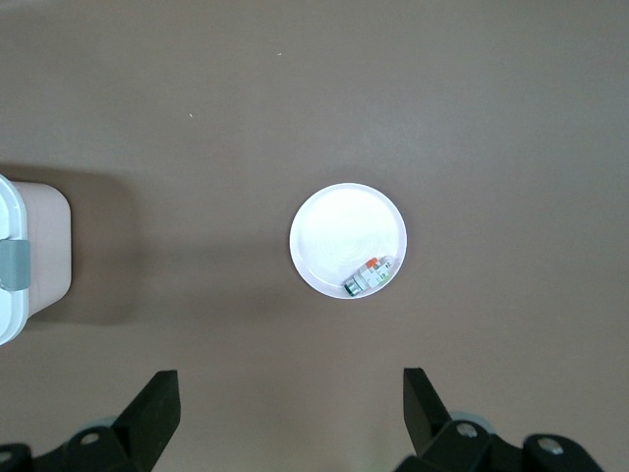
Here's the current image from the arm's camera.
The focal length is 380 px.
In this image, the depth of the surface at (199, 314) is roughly 63.7 cm.
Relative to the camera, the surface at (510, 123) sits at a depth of 58.6 cm.
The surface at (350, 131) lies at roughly 59.4 cm from the camera.
